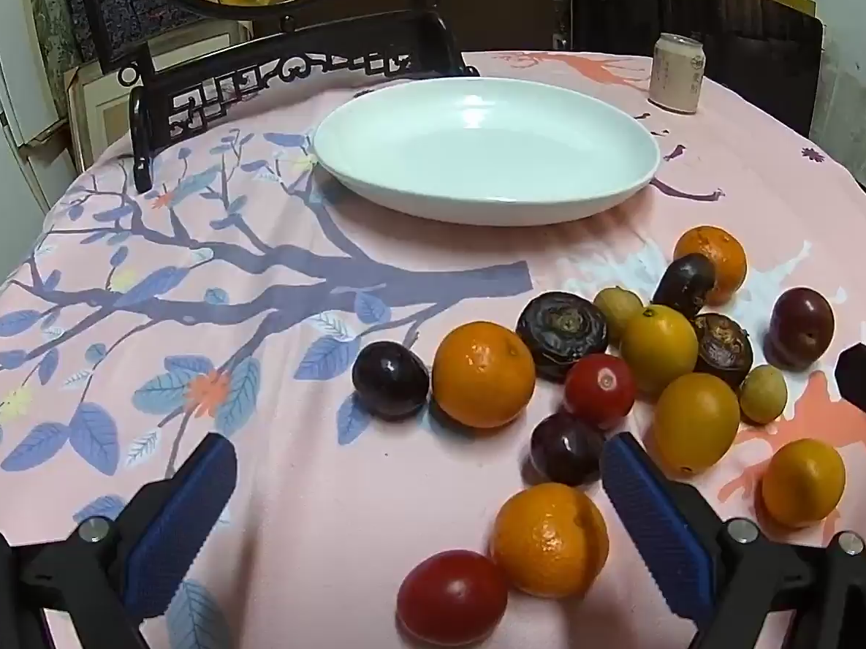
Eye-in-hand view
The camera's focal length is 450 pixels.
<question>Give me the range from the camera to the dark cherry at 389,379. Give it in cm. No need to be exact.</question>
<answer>~17 cm.</answer>
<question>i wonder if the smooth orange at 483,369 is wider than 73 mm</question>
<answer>Nope.</answer>
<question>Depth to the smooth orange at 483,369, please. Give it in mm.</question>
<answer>~155 mm.</answer>
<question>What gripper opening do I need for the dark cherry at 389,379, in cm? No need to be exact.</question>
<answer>~3 cm.</answer>
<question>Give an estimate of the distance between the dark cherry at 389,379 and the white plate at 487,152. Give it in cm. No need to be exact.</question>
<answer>~23 cm.</answer>
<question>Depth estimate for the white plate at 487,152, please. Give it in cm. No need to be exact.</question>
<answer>~33 cm.</answer>
